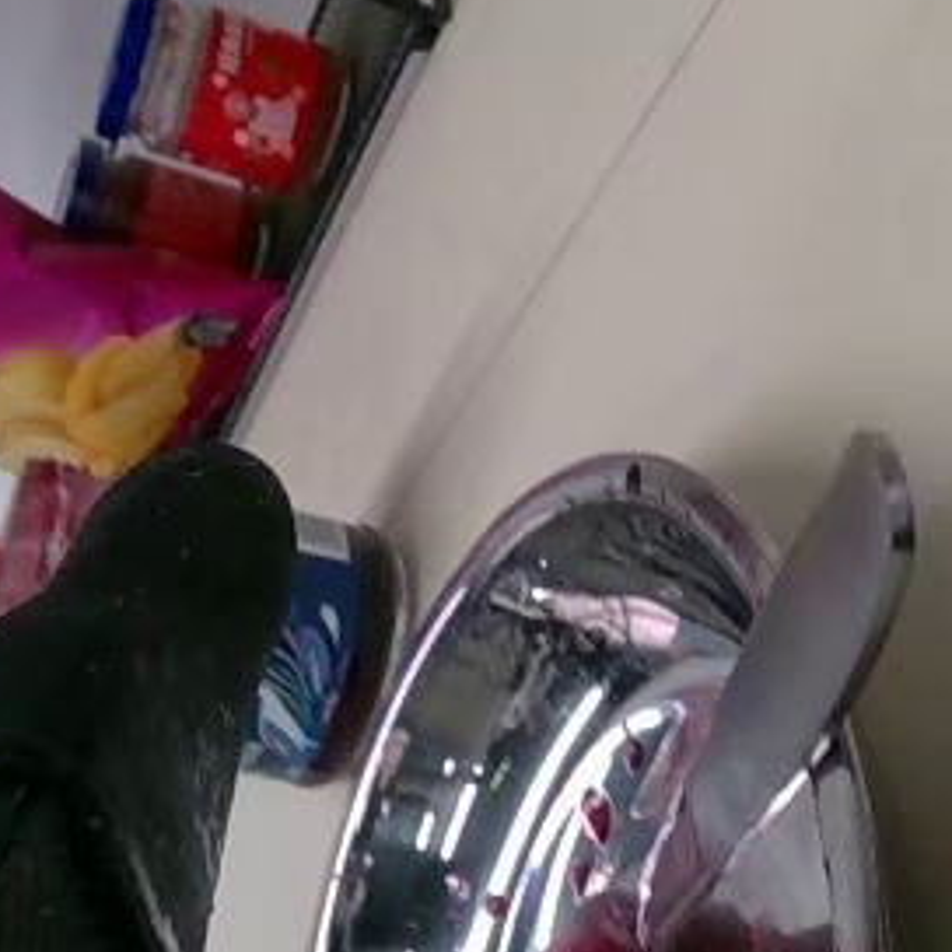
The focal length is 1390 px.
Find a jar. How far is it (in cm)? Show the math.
Position in the image: (211, 89)
Edges: (113, 56), (329, 126)
Span in pixels = sqrt((329 - 113)^2 + (126 - 56)^2) = 227 px
Physical span: about 7.7 cm
Distance from the camera = focal length * physical span / span in pixels = 1390 * 7.7 / 227 = 47.1 cm
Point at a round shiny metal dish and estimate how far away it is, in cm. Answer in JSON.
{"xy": [582, 631], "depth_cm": 19.0}
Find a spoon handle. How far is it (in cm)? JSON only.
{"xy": [771, 747], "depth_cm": 11.9}
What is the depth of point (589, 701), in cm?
19.5
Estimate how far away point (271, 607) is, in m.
0.096
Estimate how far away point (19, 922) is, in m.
0.061
